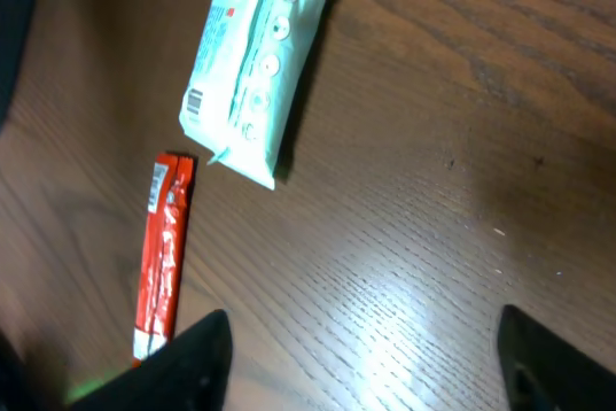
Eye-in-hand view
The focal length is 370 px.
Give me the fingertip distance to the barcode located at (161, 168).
about 0.215 metres
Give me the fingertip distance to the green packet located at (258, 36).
about 0.173 metres
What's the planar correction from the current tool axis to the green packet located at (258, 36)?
left: 0.055 metres, up: 0.071 metres
